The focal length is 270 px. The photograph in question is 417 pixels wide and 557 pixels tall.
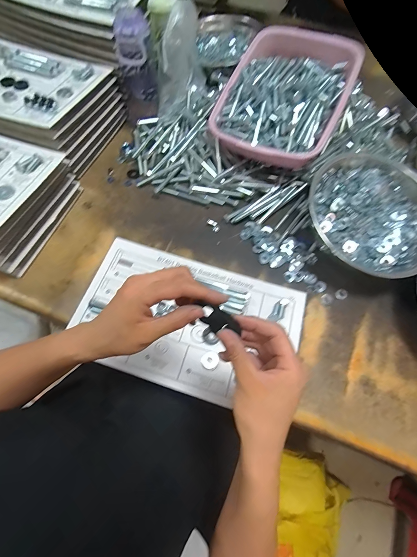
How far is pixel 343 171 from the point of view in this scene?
1.733ft

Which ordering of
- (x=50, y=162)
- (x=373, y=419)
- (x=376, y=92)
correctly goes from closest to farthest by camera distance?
1. (x=373, y=419)
2. (x=50, y=162)
3. (x=376, y=92)

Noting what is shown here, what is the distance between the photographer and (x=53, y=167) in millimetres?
482

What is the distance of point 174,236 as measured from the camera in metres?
0.545

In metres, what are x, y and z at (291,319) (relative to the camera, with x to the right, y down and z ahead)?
(0.148, 0.072, 0.475)

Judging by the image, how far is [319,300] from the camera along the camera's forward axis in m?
0.495

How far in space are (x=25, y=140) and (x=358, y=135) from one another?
65.3 cm

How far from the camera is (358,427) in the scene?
41.2 centimetres

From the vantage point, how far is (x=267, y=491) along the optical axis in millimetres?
239

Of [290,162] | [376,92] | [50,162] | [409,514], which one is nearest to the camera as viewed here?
[50,162]

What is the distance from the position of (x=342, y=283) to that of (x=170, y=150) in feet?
1.525

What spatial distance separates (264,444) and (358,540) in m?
1.136

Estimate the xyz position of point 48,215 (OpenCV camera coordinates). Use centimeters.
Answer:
(-30.9, -12.2, 51.7)

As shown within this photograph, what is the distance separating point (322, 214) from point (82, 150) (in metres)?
0.523

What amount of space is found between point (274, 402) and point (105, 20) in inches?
31.05

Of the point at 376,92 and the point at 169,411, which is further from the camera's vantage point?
the point at 376,92

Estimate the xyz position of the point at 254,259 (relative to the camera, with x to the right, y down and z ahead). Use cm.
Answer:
(9.0, -3.7, 52.8)

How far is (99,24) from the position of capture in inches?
22.65

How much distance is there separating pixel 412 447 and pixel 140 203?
2.104ft

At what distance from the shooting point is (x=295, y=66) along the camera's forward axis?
604mm

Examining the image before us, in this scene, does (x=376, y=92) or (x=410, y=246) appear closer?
(x=410, y=246)

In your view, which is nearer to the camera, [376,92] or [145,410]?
[145,410]

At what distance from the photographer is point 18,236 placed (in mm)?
469
